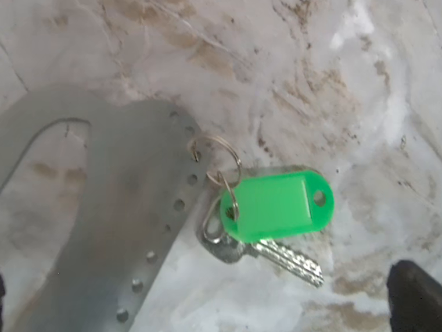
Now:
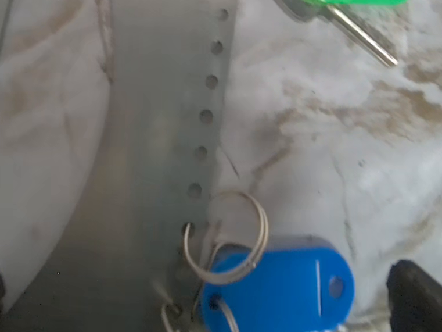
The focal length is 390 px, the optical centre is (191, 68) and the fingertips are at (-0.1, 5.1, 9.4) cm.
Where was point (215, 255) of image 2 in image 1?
out of view
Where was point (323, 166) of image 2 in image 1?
out of view
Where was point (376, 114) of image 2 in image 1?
out of view
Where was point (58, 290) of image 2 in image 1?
out of view
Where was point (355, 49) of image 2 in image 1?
[283, 276]
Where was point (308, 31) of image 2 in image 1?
[238, 269]
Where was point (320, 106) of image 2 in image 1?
out of view
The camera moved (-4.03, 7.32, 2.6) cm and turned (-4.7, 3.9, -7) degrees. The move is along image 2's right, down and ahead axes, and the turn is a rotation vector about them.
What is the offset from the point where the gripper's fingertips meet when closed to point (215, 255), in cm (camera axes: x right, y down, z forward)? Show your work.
Same point in image 1: out of view, so can't triangulate
Depth by eye: about 11.4 cm
Right of the camera: about 0.7 cm
Down from the camera: about 5.1 cm
From the fingertips = (right, down, depth) - fingertips = (0.7, 5.1, 11.4) - (-0.1, 5.1, 9.4) = (0.8, 0.0, 2.0) cm
Between the fingers? no
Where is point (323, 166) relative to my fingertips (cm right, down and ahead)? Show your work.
Same point in image 1: out of view, so can't triangulate
Depth by eye: about 12.7 cm
Right of the camera: about 4.3 cm
Down from the camera: about 3.0 cm
From the fingertips = (right, down, depth) - fingertips = (4.3, 3.0, 12.7) - (-0.1, 5.1, 9.4) = (4.4, -2.1, 3.3) cm
Between the fingers? no
